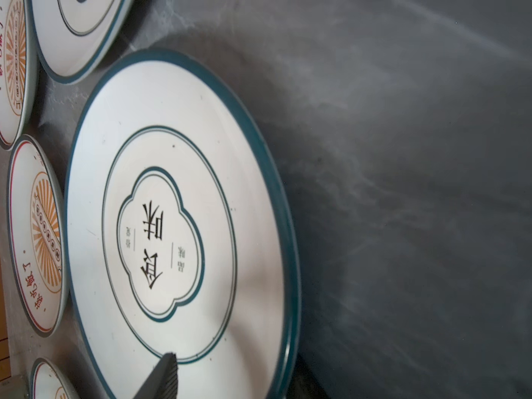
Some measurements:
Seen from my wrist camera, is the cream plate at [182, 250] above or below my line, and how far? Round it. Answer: 2 centimetres up.
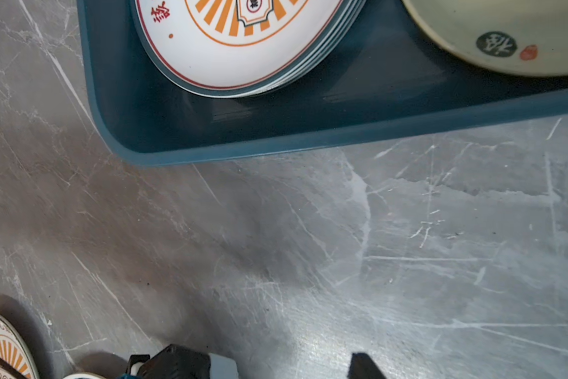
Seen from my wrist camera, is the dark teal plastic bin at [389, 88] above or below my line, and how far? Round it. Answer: 4 centimetres up.
